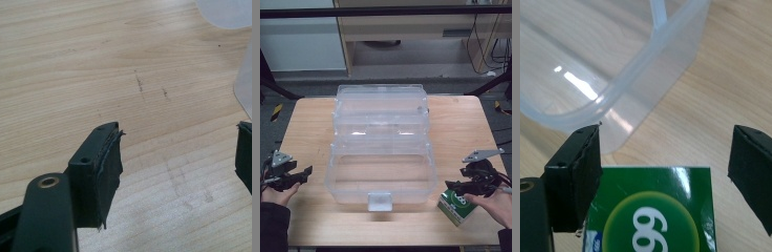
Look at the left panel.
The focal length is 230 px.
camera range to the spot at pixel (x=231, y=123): 0.188 m
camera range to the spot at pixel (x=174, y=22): 0.271 m
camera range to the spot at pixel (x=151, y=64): 0.237 m
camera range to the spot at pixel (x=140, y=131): 0.195 m
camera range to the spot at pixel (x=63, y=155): 0.191 m
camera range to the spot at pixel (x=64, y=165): 0.187 m
